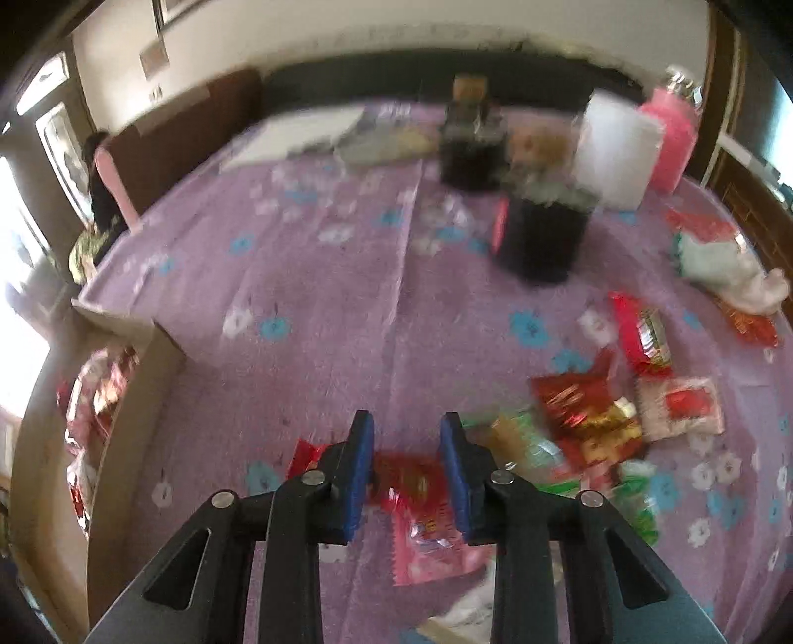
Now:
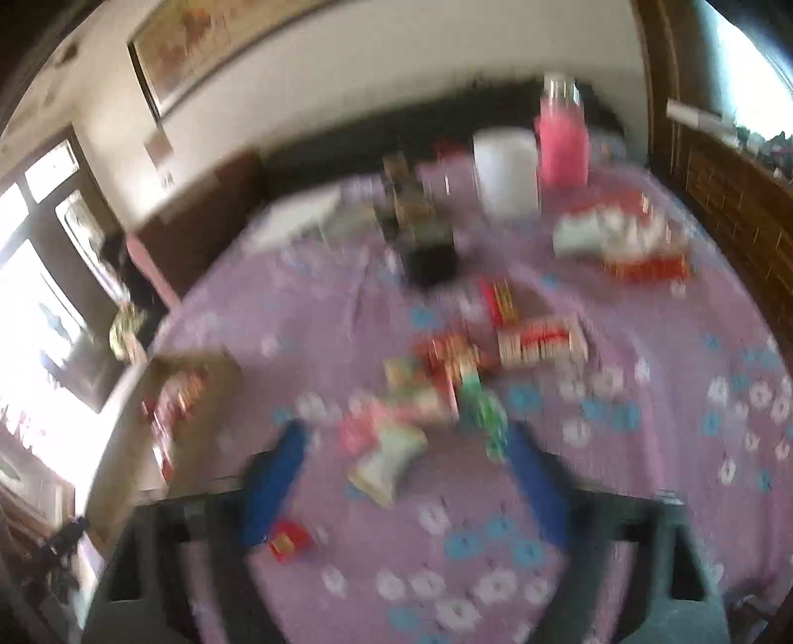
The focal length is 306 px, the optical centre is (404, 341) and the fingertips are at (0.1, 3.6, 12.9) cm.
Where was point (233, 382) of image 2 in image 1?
[172, 385]
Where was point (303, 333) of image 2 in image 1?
[303, 307]
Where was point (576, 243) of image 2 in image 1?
[707, 273]
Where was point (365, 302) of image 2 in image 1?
[418, 269]
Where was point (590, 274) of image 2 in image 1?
[713, 316]
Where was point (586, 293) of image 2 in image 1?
[716, 343]
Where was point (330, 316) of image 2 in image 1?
[356, 283]
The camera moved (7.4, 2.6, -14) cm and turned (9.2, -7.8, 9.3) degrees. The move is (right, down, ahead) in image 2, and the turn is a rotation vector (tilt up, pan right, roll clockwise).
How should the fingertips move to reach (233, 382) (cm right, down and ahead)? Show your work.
In image 1: (172, 385)
Lens distortion: significant, but it mostly cancels in the depth
With the camera's turn undone = (172, 385) rotated by (-9.2, 7.8, -9.3) degrees = (237, 463)
Parallax in y = 463 - 382 = 81 px
Pixels from centre = 463 - 341 = 122 px
Depth = (focal length × move down - pixels from centre × move ahead) / parallax = (306 × 2.6 - 122 × (-14)) / 81 = (795.6 - (-1708)) / 81 = 2503.6 / 81 = 30.9 cm
Right of the camera ≈ -19.6 cm
Down from the camera ≈ 4.8 cm
Offset = (right, down, depth) - fingertips = (-19.6, 4.8, 30.9) - (0.1, 3.6, 12.9) = (-19.7, 1.2, 18.0) cm
Would the fingertips close on that exact spot? no
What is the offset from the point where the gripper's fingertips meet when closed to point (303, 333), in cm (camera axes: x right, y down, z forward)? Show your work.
In image 1: (303, 307)
Lens distortion: small
With the camera's turn undone = (303, 307) rotated by (-9.2, 7.8, -9.3) degrees = (347, 369)
Parallax in x = 347 - 303 = 44 px
Pixels from centre = 347 - 404 = -57 px
Depth = (focal length × move right - pixels from centre × move ahead) / parallax = (306 × 7.4 - (-57) × (-14)) / 44 = (2264.4 - 798) / 44 = 1466.4 / 44 = 33.3 cm
Right of the camera ≈ -11.4 cm
Down from the camera ≈ -0.9 cm
Offset = (right, down, depth) - fingertips = (-11.4, -0.9, 33.3) - (0.1, 3.6, 12.9) = (-11.5, -4.5, 20.4) cm
Would the fingertips close on that exact spot? no
